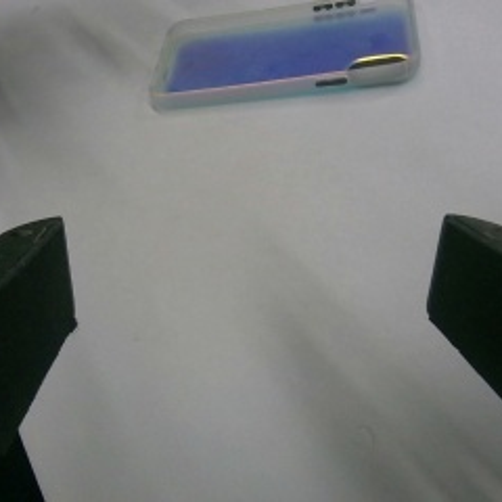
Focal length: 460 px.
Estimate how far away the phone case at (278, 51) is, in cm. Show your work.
True size ≈ 15.2 cm
Opposite edges: (157, 66), (415, 35)
Size in the image = √((415 − 157)² + (66 − 35)²) = 260 px
Depth = focal length × true size / size in the image = 460 × 15.2 / 260 = 26.9 cm
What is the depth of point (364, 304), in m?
0.168
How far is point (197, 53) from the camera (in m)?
0.288
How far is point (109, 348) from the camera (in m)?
0.186
